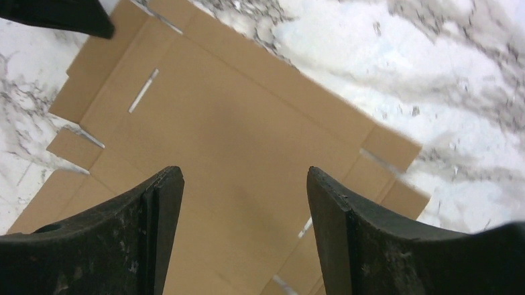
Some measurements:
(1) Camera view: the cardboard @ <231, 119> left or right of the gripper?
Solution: Left
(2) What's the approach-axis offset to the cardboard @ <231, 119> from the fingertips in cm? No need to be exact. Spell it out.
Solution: Ten centimetres
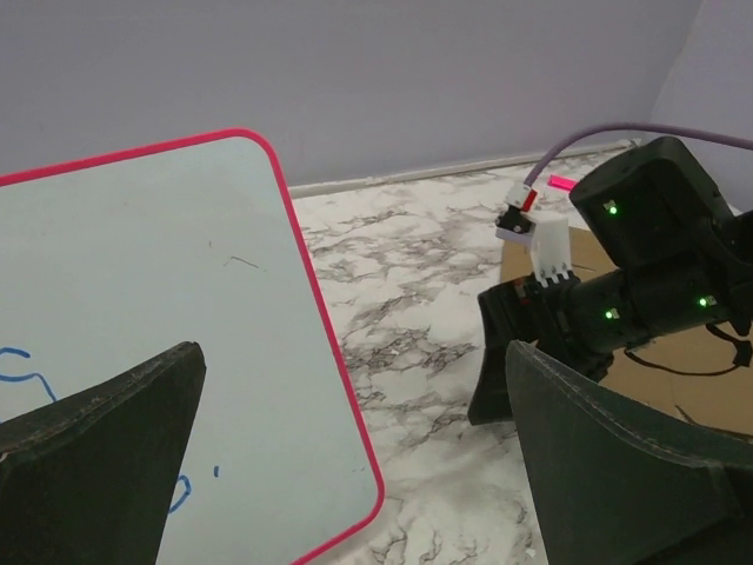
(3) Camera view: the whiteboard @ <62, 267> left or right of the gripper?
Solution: Left
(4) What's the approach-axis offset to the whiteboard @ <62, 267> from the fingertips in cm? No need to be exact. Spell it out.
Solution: Twelve centimetres
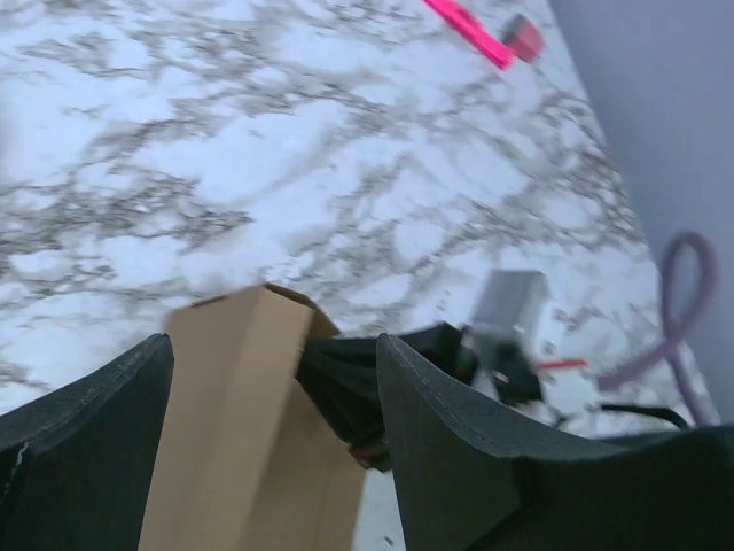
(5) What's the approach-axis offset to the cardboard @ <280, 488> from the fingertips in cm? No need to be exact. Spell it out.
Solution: Four centimetres
